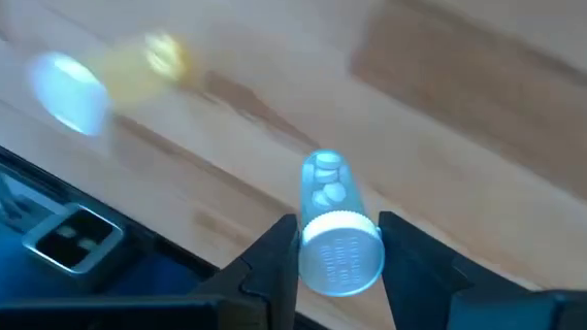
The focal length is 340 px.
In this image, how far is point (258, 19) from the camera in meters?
0.151

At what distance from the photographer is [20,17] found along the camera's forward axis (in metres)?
0.199

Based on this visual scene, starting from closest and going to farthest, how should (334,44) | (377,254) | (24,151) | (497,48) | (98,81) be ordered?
(377,254), (497,48), (334,44), (98,81), (24,151)

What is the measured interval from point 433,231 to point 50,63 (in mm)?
246

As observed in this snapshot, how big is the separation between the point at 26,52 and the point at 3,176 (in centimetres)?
14.0

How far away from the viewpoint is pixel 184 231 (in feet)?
0.835

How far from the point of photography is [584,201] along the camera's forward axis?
14.3cm

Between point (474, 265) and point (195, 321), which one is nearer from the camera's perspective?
point (195, 321)

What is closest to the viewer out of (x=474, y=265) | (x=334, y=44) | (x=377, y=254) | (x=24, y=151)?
(x=474, y=265)

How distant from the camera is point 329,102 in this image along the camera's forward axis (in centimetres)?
16.0

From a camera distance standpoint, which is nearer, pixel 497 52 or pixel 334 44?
pixel 497 52

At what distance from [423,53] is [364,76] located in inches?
1.03

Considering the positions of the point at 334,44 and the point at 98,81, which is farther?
the point at 98,81

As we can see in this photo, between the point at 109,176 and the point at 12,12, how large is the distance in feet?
0.366

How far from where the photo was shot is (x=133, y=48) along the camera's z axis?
0.183 m

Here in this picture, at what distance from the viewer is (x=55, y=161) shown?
0.861 ft

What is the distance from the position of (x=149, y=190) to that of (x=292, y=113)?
0.434 ft

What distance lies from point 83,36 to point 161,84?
0.167 feet

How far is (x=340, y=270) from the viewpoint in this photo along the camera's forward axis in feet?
0.302

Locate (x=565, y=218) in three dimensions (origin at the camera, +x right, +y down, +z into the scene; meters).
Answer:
(0.128, 0.025, 0.150)

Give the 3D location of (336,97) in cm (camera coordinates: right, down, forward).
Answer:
(2.1, -3.2, 15.8)

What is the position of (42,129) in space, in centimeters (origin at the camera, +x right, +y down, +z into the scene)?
(-17.9, -2.5, 24.7)

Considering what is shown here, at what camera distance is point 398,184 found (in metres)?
0.171
